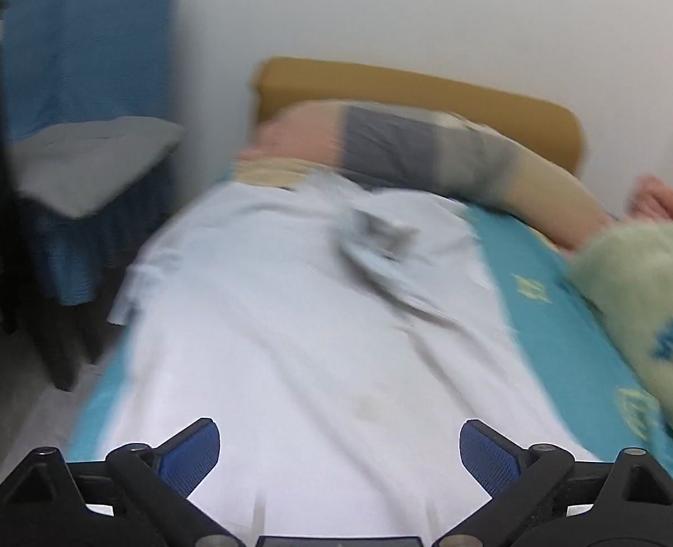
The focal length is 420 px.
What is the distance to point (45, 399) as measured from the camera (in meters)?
0.69

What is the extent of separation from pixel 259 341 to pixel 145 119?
28.33 inches

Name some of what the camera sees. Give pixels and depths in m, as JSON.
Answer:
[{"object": "bed", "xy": [549, 293], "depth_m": 0.501}, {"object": "pale blue shirt", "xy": [281, 326], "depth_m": 0.365}]

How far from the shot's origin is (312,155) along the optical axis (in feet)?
2.07

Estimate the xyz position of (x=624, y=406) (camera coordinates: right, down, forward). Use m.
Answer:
(0.307, 0.132, 0.346)

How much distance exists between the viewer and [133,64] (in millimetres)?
796

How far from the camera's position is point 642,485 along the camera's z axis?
68 mm

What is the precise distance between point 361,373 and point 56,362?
691 mm

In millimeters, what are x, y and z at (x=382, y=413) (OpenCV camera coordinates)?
(34, 101, 289)

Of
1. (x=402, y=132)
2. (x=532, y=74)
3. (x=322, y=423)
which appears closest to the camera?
(x=322, y=423)

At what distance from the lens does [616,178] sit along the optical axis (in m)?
1.04

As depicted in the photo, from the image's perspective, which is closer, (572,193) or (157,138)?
(572,193)

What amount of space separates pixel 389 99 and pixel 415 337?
68.9 cm

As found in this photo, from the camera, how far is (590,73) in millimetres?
897

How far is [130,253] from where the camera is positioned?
2.776ft

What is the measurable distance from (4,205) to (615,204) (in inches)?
59.70

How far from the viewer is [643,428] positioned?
323 mm

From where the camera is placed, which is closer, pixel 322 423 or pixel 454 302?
pixel 322 423
